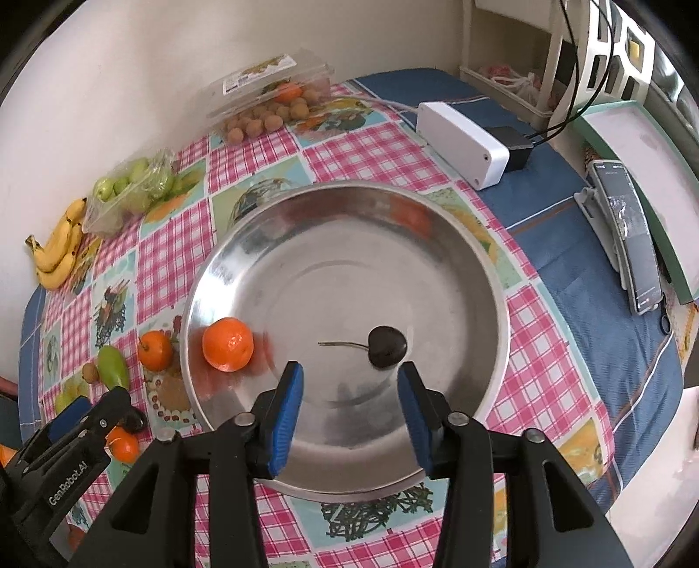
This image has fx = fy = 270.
Answer this for the image: the point at <279, 305> closer to the camera than the steel bowl at <481, 262>?

No

The point at <396, 453> vs the point at <275, 344>, which is nearer the lens?

The point at <396, 453>

Quick one: the point at <321, 462> nearer the lens than the point at <435, 351>?

Yes

How far are the point at <275, 344> and the point at <230, 273> from each other?

2.8 inches

Who's farther from the camera here, the point at <374, 145> or the point at <230, 273>?

The point at <374, 145>

What's the 3D distance the steel bowl at <481, 262> to the point at <321, 462>?

6.6 inches

